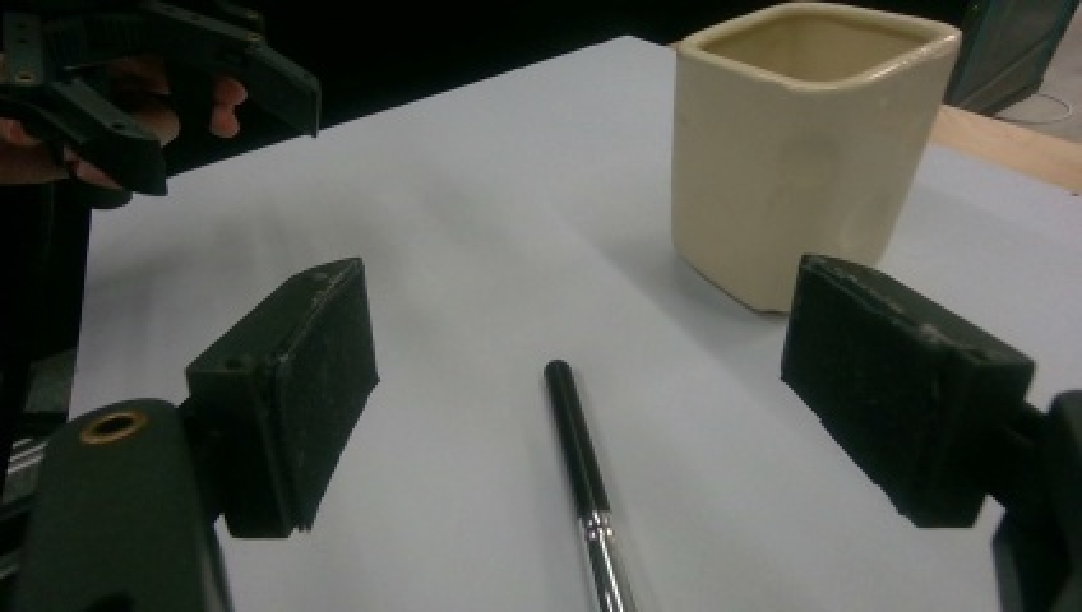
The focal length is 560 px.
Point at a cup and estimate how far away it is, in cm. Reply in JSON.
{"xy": [761, 98], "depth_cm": 19.5}
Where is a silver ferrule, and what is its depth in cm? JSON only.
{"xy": [606, 567], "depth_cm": 17.6}
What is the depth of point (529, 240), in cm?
32.3
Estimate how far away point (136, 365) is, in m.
0.283
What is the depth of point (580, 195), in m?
0.352
